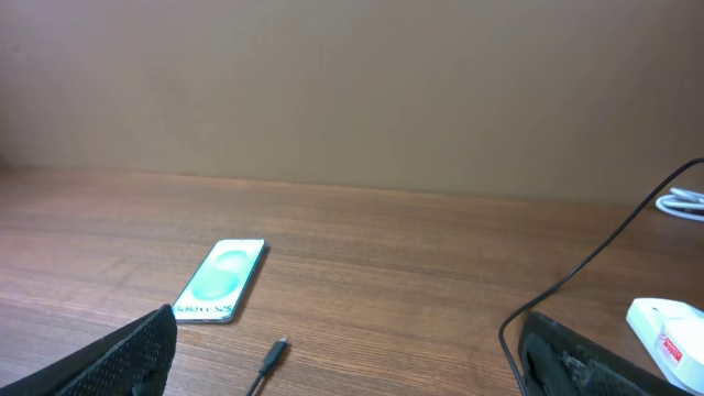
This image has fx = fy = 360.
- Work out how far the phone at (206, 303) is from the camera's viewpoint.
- About 36.9 cm.
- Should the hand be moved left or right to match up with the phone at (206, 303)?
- Left.
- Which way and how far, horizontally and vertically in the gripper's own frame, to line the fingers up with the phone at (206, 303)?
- 14.9 cm left and 18.2 cm down.
